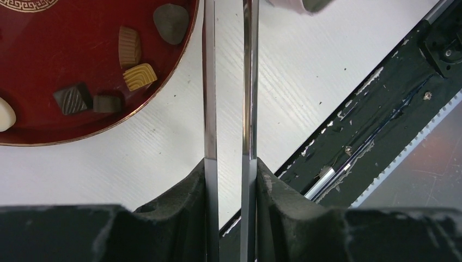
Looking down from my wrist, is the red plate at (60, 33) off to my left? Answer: Yes.
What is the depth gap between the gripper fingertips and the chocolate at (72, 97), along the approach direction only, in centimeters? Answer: About 8.1cm.
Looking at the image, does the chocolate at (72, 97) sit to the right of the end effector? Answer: No.
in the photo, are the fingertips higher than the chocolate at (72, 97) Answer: No.
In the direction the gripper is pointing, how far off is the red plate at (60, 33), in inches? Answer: About 5.0in.
